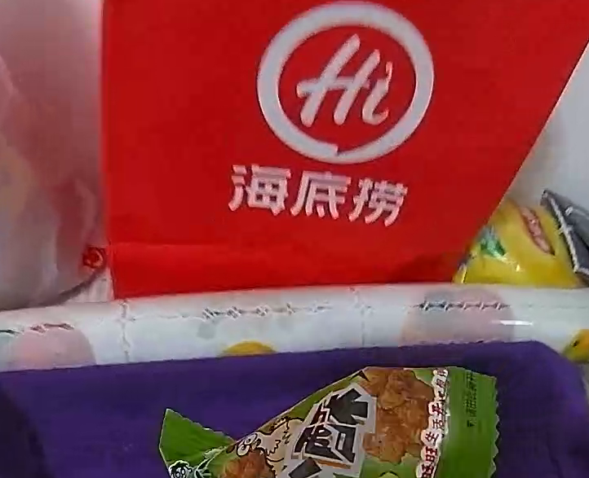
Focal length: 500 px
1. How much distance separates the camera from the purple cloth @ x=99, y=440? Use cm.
21.7 centimeters
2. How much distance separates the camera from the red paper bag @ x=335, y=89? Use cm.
23.4 centimeters
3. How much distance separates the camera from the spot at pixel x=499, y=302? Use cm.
30.0 centimeters
